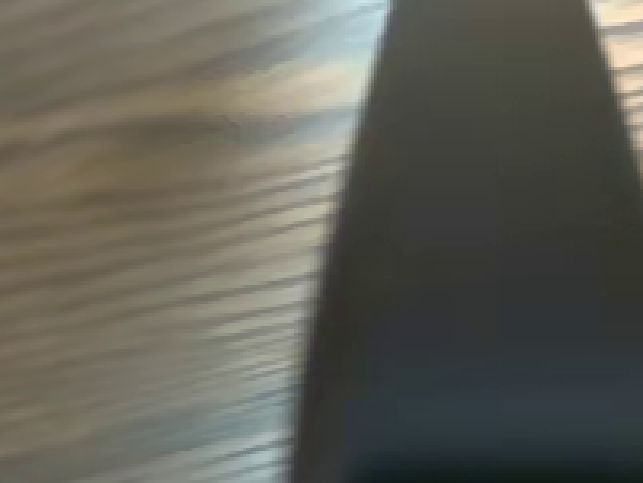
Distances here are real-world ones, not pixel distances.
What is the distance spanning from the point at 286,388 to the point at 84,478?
0.049 m

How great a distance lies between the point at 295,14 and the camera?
0.752 ft

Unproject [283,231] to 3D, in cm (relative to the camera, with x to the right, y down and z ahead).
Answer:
(-0.8, -0.2, 24.0)

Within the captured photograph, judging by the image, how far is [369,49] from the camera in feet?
0.761

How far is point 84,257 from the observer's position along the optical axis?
238 millimetres

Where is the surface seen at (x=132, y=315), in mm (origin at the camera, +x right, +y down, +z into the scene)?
(-40, 16, 242)

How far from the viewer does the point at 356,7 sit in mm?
229

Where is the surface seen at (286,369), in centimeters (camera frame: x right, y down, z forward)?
(-0.7, 2.9, 24.7)

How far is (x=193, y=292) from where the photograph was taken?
242 millimetres

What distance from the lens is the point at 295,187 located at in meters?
0.238

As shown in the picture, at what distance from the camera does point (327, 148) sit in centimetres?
23.6

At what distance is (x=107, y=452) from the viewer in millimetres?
249

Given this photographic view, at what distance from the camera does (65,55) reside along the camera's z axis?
22.8 centimetres

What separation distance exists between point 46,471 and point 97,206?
2.44 inches
